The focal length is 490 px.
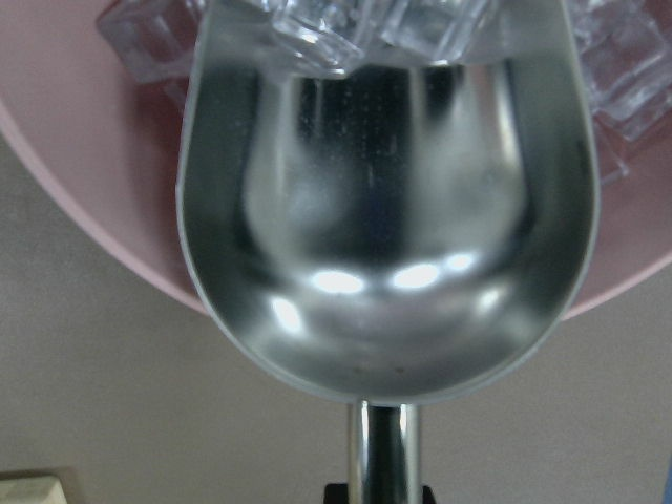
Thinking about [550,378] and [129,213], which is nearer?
[129,213]

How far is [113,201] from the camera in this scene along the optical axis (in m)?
0.123

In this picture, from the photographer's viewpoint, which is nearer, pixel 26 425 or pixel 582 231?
pixel 582 231

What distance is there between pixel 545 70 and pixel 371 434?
0.350ft

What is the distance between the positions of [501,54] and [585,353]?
0.564ft

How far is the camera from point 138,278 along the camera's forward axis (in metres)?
0.224

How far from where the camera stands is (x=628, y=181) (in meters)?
0.140

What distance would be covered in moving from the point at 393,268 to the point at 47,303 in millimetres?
180

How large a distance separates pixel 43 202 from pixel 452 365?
0.186 meters

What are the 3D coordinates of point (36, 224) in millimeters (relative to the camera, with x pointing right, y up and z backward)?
(-132, 12, -213)

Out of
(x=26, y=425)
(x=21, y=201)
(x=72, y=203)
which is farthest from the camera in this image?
(x=26, y=425)

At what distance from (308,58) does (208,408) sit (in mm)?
185

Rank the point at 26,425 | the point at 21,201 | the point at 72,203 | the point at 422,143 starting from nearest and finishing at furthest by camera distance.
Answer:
the point at 72,203 → the point at 422,143 → the point at 21,201 → the point at 26,425

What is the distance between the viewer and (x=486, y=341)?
0.398ft

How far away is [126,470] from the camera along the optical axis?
0.260 m

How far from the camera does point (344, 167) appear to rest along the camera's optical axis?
132 mm

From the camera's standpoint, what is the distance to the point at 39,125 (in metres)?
0.111

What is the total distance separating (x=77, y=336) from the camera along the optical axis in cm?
23.2

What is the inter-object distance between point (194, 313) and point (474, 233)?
0.149 meters

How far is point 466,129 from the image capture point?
0.441 ft

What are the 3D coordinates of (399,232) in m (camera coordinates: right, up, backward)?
(0.017, 0.005, -0.130)

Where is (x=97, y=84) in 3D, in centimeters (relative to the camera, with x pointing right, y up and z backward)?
(-6.6, 4.5, -13.2)

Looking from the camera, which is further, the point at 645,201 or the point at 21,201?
the point at 21,201
